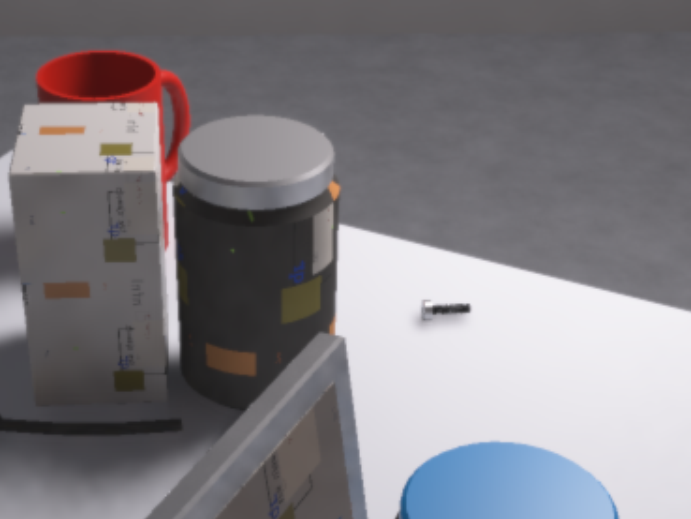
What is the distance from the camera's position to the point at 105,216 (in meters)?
0.634

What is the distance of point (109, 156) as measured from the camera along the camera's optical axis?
2.085 feet

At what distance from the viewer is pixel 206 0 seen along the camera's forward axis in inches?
104.72

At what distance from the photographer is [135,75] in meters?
0.798

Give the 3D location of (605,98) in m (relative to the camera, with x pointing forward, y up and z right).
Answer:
(2.497, 0.287, 0.465)

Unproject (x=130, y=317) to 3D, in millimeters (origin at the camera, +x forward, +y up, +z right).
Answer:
(663, -28, -103)

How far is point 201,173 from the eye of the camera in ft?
2.058

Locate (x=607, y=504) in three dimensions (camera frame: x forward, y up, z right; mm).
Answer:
(487, -87, 93)

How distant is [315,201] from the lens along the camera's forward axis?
0.640 metres

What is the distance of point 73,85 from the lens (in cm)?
79.9

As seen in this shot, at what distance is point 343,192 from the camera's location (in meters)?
2.166

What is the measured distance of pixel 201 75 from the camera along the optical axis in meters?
2.531
